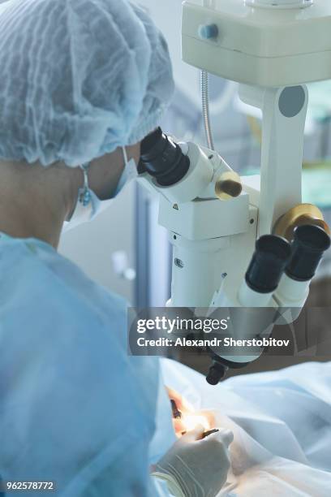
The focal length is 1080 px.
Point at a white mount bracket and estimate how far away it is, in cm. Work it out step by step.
Pixel: (278, 149)
Endpoints: (268, 233), (280, 88)
Apparent size = sqrt((280 - 268)^2 + (233 - 88)^2) = 145 px
Actual size ≈ 19.0 cm
Distance = focal length * actual size / apparent size = 1080 * 19.0 / 145 = 141.5 cm
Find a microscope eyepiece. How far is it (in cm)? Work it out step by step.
Pixel: (163, 158)
Endpoints: (148, 136), (178, 181)
Apparent size = sqrt((178 - 148)^2 + (181 - 136)^2) = 54 px
Actual size ≈ 7.2 cm
Distance = focal length * actual size / apparent size = 1080 * 7.2 / 54 = 144.0 cm
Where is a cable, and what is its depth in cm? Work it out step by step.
Pixel: (206, 109)
Endpoints: (203, 71), (211, 149)
Apparent size = sqrt((211 - 203)^2 + (149 - 71)^2) = 78 px
Actual size ≈ 10.8 cm
Distance = focal length * actual size / apparent size = 1080 * 10.8 / 78 = 149.5 cm
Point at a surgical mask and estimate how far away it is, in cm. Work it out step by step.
Pixel: (92, 200)
Endpoints: (62, 230), (134, 160)
Apparent size = sqrt((134 - 62)^2 + (230 - 160)^2) = 100 px
Actual size ≈ 13.3 cm
Distance = focal length * actual size / apparent size = 1080 * 13.3 / 100 = 143.6 cm
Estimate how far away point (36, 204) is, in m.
1.37
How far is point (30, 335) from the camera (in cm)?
128.2
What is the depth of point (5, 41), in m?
1.34
